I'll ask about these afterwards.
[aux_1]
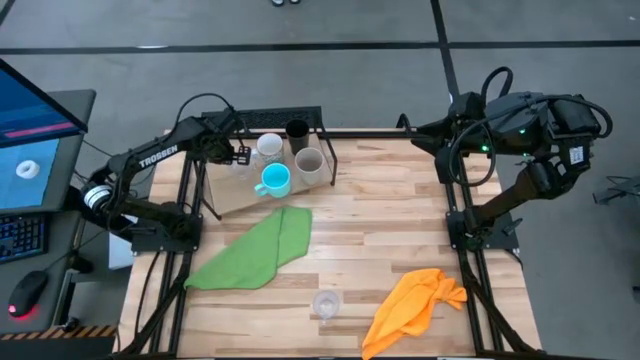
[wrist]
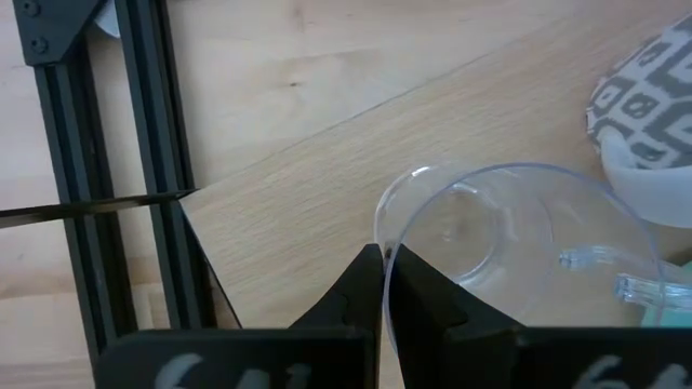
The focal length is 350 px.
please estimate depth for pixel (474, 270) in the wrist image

approximately 7.2 in

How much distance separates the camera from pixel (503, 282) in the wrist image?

approximately 7.2 in

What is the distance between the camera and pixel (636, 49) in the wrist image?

approximately 6.6 in

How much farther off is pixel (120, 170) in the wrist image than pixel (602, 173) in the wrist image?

approximately 1.9 in

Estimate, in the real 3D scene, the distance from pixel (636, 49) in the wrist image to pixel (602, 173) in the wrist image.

approximately 2.4 in

